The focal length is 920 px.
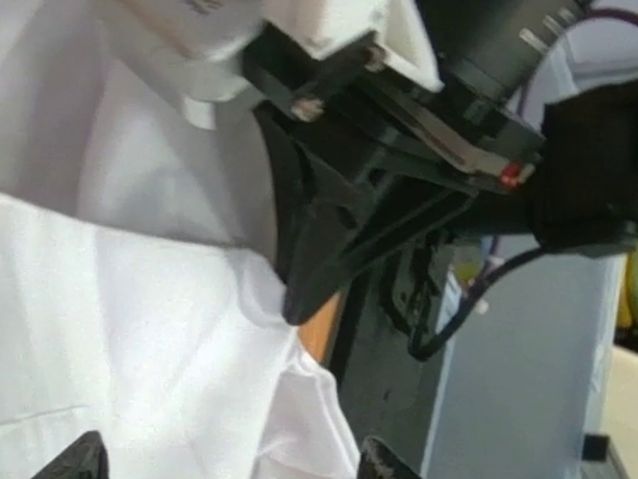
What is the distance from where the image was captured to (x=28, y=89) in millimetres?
290

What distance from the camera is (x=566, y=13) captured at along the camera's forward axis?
25.4 cm

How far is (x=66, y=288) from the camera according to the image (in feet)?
0.742

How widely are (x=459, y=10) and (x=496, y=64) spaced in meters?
0.017

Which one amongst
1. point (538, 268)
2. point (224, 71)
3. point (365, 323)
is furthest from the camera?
point (538, 268)

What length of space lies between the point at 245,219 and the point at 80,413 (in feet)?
0.352

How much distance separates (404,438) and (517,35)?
342 millimetres

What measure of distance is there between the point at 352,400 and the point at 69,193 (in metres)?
0.245

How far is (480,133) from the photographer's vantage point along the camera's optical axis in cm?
24.2

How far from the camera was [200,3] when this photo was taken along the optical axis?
188 mm

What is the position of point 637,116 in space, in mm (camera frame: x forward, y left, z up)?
(490, -160, 61)

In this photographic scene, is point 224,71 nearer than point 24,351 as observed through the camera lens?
Yes

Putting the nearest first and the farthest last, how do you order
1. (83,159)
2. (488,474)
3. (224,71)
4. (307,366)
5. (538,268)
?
(224,71) < (83,159) < (307,366) < (488,474) < (538,268)

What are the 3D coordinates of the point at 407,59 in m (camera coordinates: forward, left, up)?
(0.229, -0.021, 0.042)

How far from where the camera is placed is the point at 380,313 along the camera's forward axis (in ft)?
1.726

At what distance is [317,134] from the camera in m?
0.235

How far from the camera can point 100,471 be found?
0.128 metres

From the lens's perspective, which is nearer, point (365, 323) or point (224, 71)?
point (224, 71)

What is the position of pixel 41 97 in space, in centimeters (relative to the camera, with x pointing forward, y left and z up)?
(29.5, 9.0, 4.5)

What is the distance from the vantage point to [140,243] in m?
0.260

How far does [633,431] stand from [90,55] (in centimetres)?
147.1

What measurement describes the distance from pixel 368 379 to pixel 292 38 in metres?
0.341

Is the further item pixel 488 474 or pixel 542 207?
pixel 488 474
